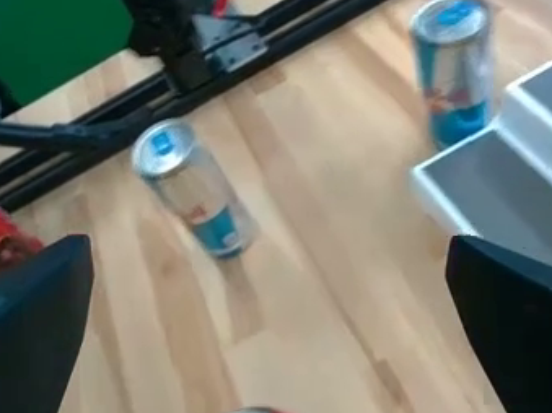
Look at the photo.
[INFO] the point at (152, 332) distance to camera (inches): 18
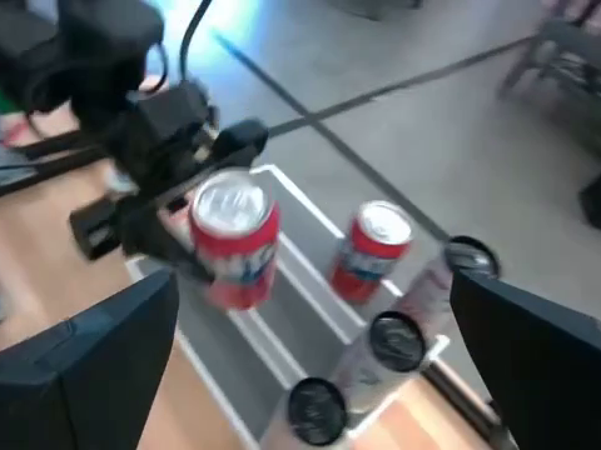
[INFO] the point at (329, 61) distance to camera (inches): 105
